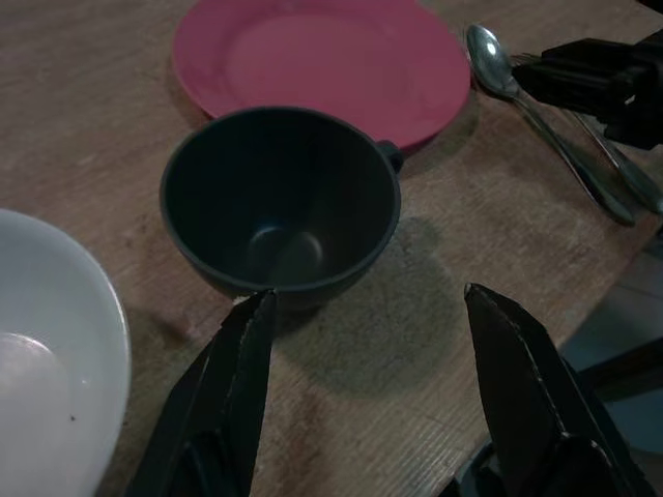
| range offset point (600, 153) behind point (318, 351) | 10.5 cm |
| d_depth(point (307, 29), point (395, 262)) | 10.4 cm |
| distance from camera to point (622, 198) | 28.8 cm |
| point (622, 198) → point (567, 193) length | 4.1 cm |
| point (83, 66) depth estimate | 29.2 cm |
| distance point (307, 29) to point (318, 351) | 26.6 cm |
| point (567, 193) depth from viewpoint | 28.4 cm |
